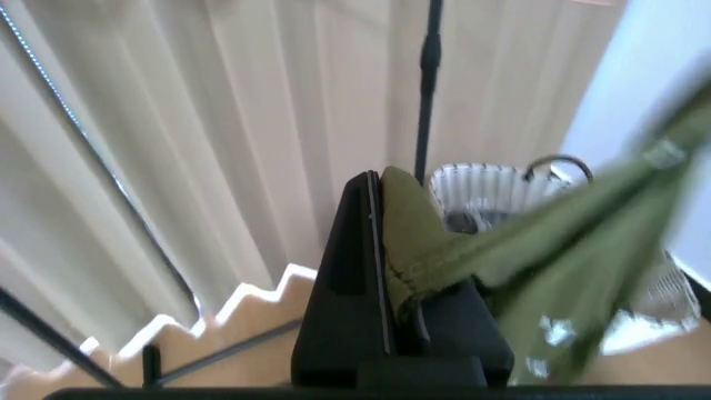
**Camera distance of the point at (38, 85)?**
56.3 cm

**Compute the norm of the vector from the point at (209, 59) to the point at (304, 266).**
69.8 cm

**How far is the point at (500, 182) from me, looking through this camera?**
90.8 cm

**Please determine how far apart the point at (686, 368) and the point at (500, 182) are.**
68.3 cm

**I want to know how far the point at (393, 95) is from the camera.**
86.3 cm

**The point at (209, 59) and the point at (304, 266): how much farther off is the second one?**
49.4 cm

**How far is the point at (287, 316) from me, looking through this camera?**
112.7 cm

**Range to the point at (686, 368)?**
92.9 cm

